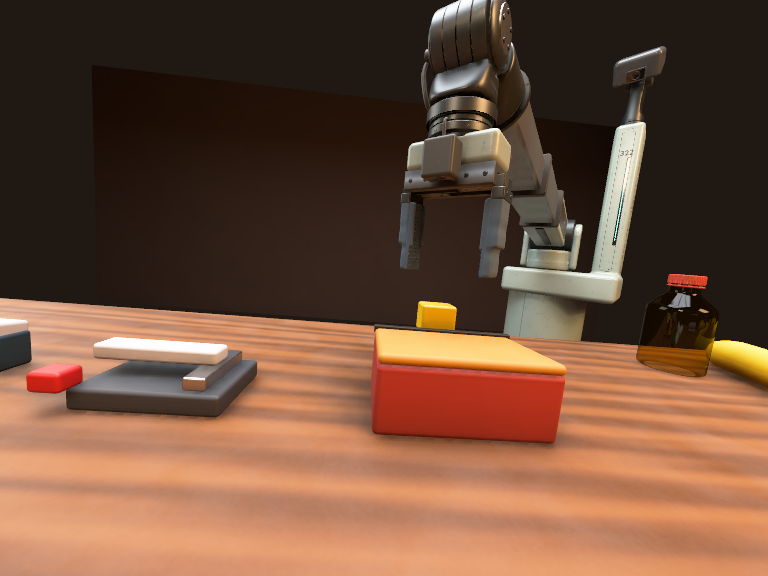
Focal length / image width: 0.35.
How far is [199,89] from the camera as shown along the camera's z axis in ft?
10.837

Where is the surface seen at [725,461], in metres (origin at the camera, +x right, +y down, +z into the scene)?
(0.237, 0.121, 0.199)

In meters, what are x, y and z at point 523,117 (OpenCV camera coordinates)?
(0.185, -0.227, 0.381)

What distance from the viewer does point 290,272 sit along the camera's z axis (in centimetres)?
359.6

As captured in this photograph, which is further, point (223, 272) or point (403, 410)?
point (223, 272)

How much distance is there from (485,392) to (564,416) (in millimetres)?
105

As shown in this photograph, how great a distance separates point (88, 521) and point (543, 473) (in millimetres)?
226

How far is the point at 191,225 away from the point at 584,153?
493.3 cm

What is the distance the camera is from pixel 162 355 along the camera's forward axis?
21.4cm

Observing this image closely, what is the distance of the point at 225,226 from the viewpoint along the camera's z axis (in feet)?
11.467

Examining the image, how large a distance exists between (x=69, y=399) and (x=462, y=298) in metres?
3.756

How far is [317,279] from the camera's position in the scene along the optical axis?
3622 millimetres

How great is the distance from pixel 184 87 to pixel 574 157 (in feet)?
15.530

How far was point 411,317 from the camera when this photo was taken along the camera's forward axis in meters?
3.736

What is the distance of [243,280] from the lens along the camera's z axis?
3.581 meters

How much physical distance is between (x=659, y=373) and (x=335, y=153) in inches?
144.00

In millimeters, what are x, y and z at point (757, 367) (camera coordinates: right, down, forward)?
(460, 98, 353)

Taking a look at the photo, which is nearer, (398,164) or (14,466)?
(14,466)

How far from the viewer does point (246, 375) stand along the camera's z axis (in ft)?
0.784

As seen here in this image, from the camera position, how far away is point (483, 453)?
18.5 centimetres

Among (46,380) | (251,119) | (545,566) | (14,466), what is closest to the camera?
(545,566)

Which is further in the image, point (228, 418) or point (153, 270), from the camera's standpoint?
point (153, 270)

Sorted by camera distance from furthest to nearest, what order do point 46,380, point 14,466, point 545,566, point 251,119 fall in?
point 251,119
point 46,380
point 14,466
point 545,566
